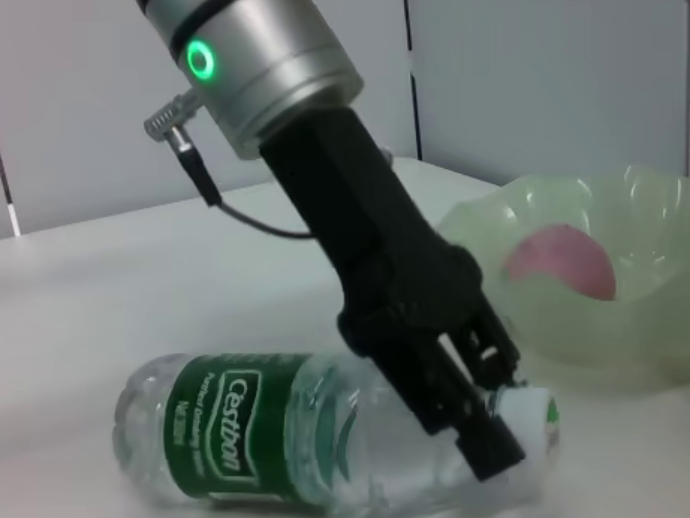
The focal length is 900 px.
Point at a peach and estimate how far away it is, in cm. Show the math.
Position in the image: (563, 261)
Opposite edges: (517, 246), (613, 269)
Size in pixels = √((613 − 517)² + (269 − 246)²) = 99 px
Actual size ≈ 5.6 cm
Depth = focal length × actual size / size in pixels = 900 × 5.6 / 99 = 50.9 cm
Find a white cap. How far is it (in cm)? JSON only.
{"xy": [536, 415], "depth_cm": 32.8}
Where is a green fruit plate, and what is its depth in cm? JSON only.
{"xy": [638, 261], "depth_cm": 58.7}
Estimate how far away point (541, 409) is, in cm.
32.9
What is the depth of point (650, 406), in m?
0.431
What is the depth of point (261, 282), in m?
0.641
